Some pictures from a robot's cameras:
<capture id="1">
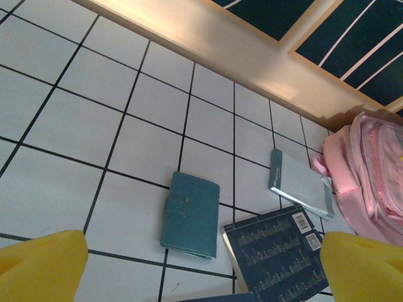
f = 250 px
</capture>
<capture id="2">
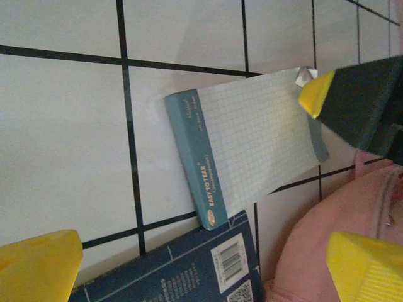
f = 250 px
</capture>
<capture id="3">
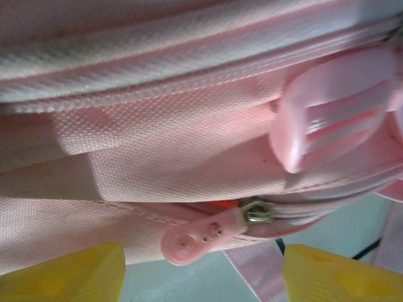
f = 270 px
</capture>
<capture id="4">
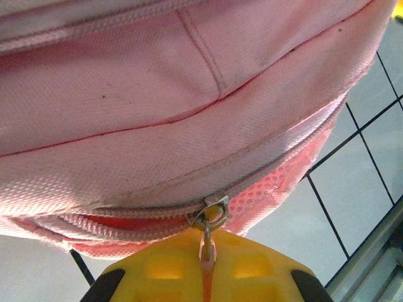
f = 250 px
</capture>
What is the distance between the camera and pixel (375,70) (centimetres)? 31.2
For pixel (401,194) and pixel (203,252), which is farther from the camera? pixel (401,194)
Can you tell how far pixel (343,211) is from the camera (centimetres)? 25.6
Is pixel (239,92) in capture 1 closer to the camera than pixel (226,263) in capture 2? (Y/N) N.
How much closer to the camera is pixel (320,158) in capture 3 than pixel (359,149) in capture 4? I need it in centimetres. 19.4
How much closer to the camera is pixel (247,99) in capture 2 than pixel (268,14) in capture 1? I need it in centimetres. 27.6
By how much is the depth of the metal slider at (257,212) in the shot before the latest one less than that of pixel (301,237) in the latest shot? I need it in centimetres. 12.9
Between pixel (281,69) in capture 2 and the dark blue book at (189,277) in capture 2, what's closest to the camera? dark blue book at (189,277) in capture 2
